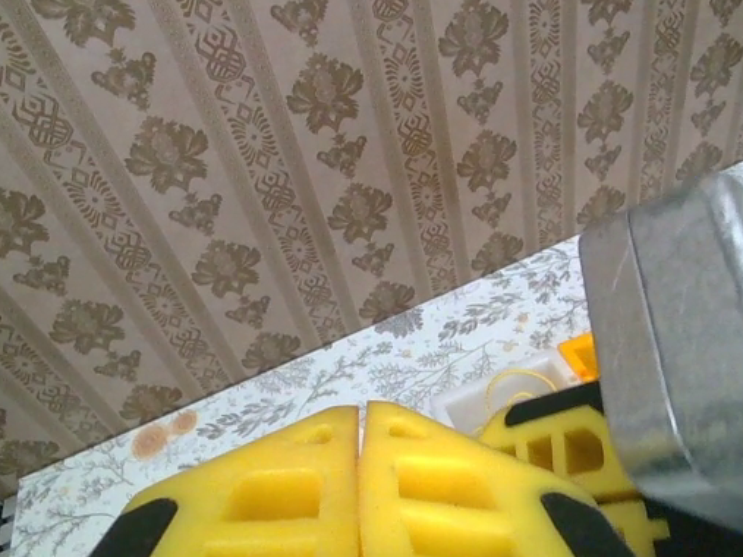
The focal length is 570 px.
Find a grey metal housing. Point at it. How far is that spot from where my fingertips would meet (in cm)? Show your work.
Where the fingertips would meet: at (358, 432), depth: about 9.4 cm
Grey metal housing: at (701, 356), depth: about 7.0 cm
Ahead = object depth - fingertip depth = 7.0 - 9.4 = -2.4 cm
Right of the fingertips: about 4.2 cm
Down from the fingertips: about -1.8 cm
Straight-line distance = sqrt(ahead^2 + right^2 + down^2) = sqrt((-2.4)^2 + 4.2^2 + (-1.8)^2) = 5.2 cm
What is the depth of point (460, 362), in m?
0.599
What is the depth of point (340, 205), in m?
0.558
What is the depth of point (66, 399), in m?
0.582
